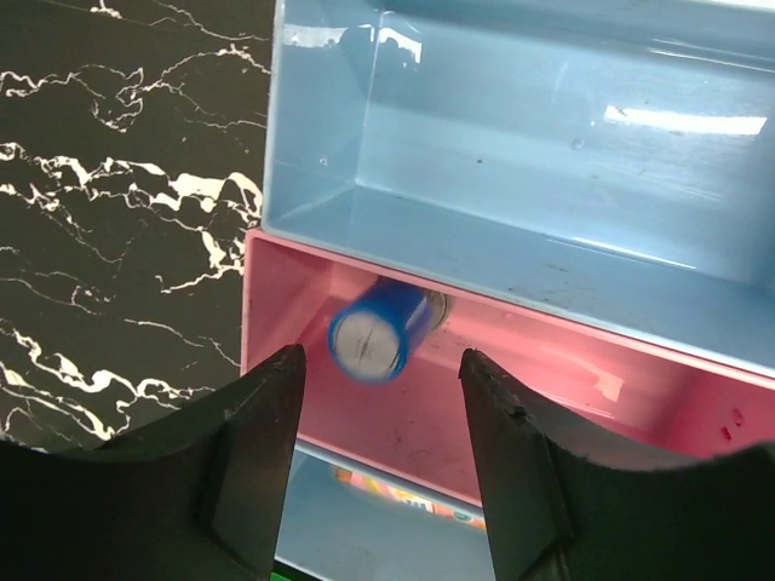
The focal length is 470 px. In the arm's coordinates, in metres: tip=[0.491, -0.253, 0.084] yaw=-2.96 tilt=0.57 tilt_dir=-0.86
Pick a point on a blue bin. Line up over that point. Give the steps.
Blue bin: at (563, 157)
Spot straight below the gripper: (383, 356)
Offset right in the image: about 0.047 m
Offset up in the image: about 0.057 m
Image right, in the arm's axes = (cos(yaw), sin(yaw)) = (cos(-2.96), sin(-2.96)) = (-0.984, -0.181)
Image up, in the arm's axes = (-sin(yaw), cos(yaw)) = (0.181, -0.984)
Move = offset right * image right + offset up * image up = 0.047 * (-0.984, -0.181) + 0.057 * (0.181, -0.984) = (-0.036, -0.065) m
Goal = tip + move = (0.491, -0.253) + (-0.036, -0.065) = (0.455, -0.318) m
Distance to move = sqrt((-0.036)^2 + (-0.065)^2) = 0.074 m
Lined up before moving (within 0.02 m)? 0.074 >= 0.02, so no
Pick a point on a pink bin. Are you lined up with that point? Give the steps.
Pink bin: at (687, 404)
Spot straight below the gripper: (383, 356)
Offset right in the image: about 0.107 m
Offset up in the image: about -0.033 m
Image right, in the arm's axes = (cos(yaw), sin(yaw)) = (cos(-2.96), sin(-2.96)) = (-0.984, -0.181)
Image up, in the arm's axes = (-sin(yaw), cos(yaw)) = (0.181, -0.984)
Move = offset right * image right + offset up * image up = 0.107 * (-0.984, -0.181) + (-0.033) * (0.181, -0.984) = (-0.111, 0.013) m
Goal = tip + move = (0.491, -0.253) + (-0.111, 0.013) = (0.380, -0.240) m
Distance to move = sqrt((-0.111)^2 + 0.013^2) = 0.112 m
Lined up (within 0.02 m)? 0.112 >= 0.02, so no
